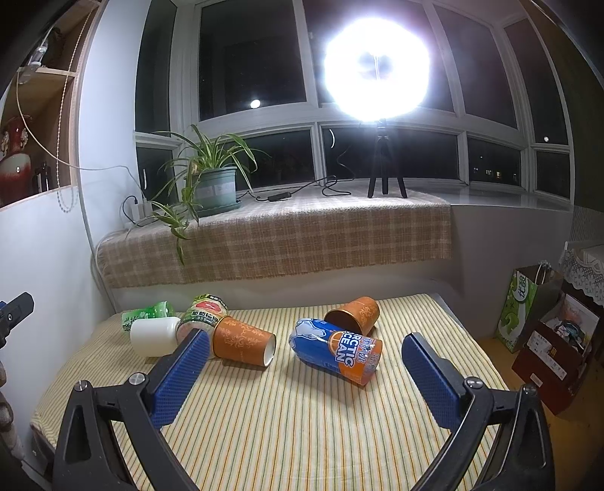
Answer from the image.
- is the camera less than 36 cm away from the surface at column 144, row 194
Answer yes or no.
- No
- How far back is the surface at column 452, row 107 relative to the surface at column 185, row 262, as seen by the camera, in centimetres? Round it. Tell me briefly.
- Approximately 49 cm.
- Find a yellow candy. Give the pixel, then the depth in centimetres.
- I can't find the yellow candy in this picture.
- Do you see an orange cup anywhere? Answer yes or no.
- Yes
